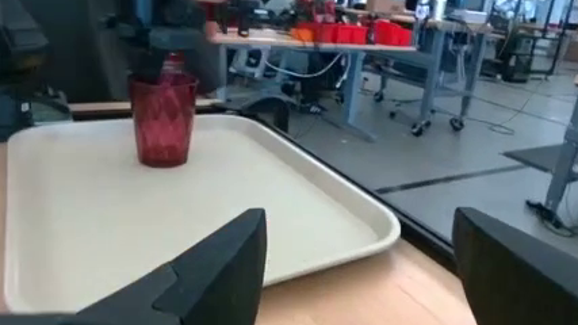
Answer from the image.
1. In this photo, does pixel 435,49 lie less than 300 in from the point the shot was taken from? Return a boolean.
true
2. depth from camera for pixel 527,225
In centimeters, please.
230.8 cm
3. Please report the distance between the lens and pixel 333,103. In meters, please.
3.997 m
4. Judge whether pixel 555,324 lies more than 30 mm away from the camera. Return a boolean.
true
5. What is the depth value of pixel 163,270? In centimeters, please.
7.4 cm
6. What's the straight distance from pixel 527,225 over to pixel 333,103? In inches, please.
82.9 in
